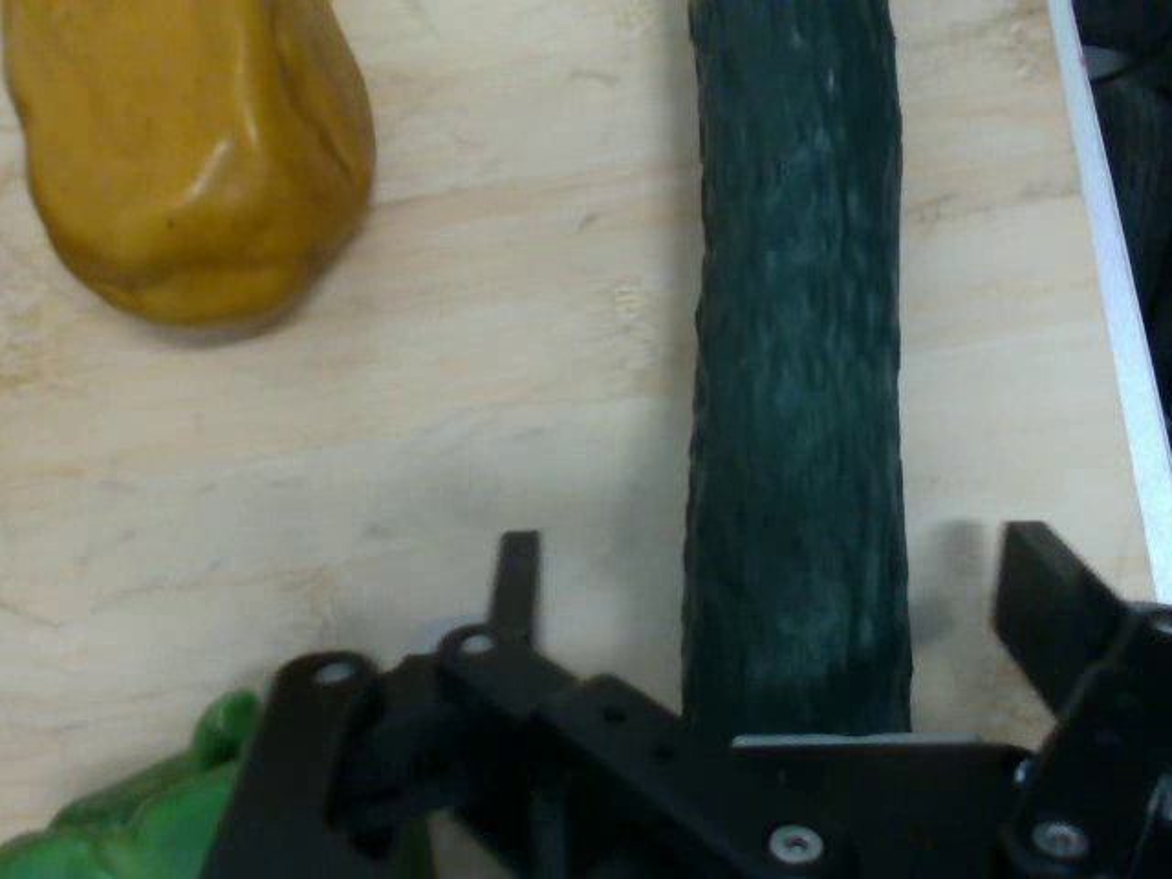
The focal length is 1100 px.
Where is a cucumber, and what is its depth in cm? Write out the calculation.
Location: (795, 550)
Opposite edges: (696, 368), (898, 368)
Apparent size = 898 − 696 = 202 px
True size ≈ 3.2 cm
Distance = focal length × true size / apparent size = 1100 × 3.2 / 202 = 17.4 cm
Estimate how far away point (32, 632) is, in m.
0.225
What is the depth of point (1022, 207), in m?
0.210
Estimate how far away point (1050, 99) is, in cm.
21.2
